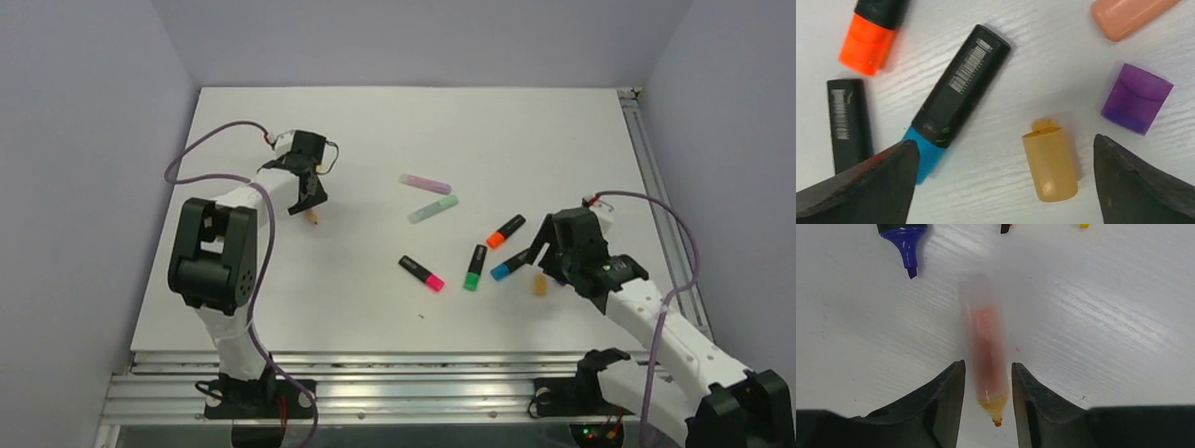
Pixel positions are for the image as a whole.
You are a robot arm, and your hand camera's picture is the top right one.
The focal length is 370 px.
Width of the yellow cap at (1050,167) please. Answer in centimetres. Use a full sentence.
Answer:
From the image, the width of the yellow cap at (1050,167) is estimated at 2.6 centimetres.
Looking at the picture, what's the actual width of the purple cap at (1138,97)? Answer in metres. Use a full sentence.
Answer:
In reality, the purple cap at (1138,97) is 0.025 metres wide.
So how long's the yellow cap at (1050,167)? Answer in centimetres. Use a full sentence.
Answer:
The longest measurement of the yellow cap at (1050,167) is around 4.7 centimetres.
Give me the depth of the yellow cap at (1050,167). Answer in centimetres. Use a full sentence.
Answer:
The camera is separated from the yellow cap at (1050,167) by 20.0 centimetres.
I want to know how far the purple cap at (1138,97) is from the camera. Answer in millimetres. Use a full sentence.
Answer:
Measured from the camera, the purple cap at (1138,97) is 186 millimetres away.
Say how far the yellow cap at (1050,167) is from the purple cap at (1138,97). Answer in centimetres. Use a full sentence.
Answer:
The real-world distance between the yellow cap at (1050,167) and the purple cap at (1138,97) is approximately 6.0 centimetres.
